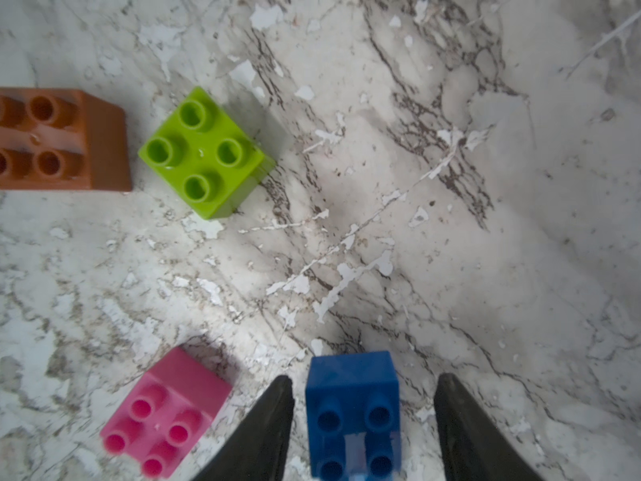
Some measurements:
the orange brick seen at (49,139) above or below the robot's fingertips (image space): above
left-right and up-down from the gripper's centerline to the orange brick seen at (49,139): left 0.108 meters, up 0.075 meters
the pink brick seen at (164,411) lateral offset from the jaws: left 0.077 meters
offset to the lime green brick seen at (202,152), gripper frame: left 0.057 meters, up 0.071 meters, forward 0.036 meters
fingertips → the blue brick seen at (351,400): 0.007 meters
